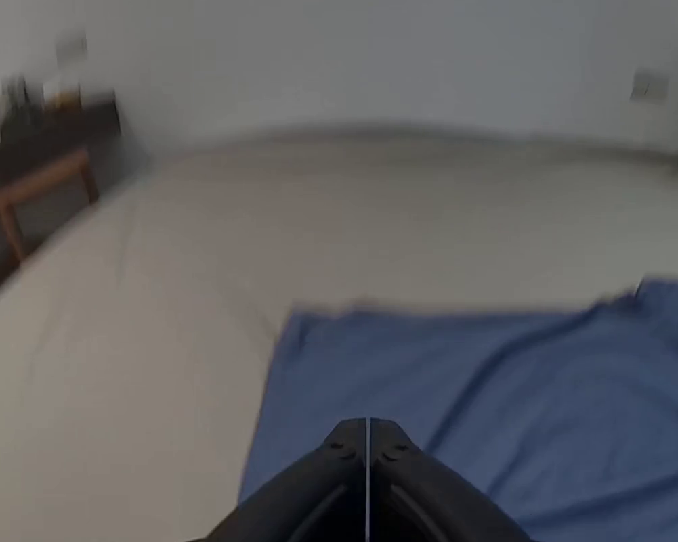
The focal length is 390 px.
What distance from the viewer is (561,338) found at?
1.390 feet

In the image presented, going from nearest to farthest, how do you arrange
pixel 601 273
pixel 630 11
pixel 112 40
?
1. pixel 601 273
2. pixel 630 11
3. pixel 112 40

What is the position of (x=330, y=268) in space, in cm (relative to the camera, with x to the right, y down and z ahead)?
(-1.4, -0.3, 58.8)

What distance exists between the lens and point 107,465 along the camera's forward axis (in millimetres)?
318

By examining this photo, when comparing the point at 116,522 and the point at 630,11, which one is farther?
the point at 630,11

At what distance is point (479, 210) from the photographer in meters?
0.732

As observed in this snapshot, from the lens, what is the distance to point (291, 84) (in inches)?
46.41

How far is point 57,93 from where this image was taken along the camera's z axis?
3.468ft

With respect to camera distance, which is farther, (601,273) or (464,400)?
(601,273)

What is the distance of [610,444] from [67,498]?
1.773 ft

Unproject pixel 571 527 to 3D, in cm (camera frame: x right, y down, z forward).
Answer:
(19.0, 22.0, 23.8)

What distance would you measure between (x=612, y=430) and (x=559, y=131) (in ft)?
3.893

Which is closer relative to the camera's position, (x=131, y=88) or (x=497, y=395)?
(x=497, y=395)

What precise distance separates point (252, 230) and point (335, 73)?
72.4 centimetres

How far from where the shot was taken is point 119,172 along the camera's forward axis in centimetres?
142.0

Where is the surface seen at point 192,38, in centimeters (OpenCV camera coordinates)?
(-51.3, -78.4, 110.2)

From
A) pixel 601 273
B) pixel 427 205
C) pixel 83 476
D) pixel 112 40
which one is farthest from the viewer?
pixel 112 40

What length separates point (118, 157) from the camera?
1.383 metres

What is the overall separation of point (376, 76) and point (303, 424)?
1.110 metres

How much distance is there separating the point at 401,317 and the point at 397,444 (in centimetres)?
39.6

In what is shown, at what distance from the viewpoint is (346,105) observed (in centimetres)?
120.2

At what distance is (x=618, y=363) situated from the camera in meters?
0.375

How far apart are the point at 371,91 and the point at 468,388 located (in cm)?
106.1
